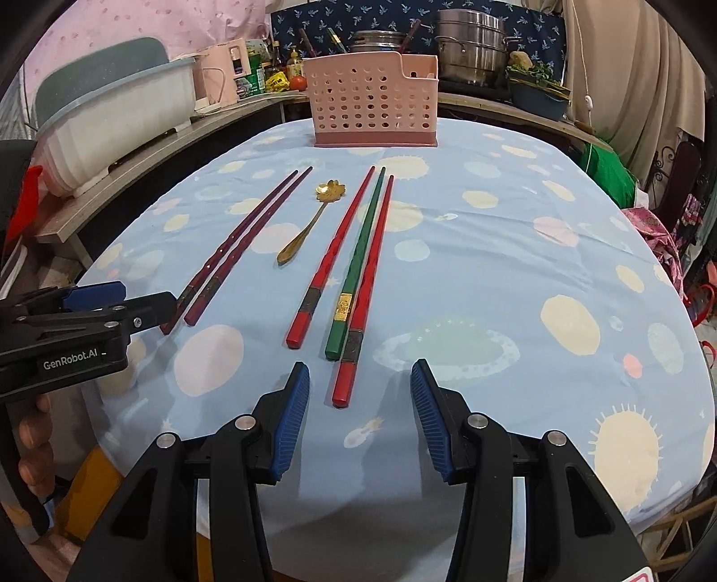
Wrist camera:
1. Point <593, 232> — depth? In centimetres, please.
20.0
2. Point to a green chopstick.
<358, 264>
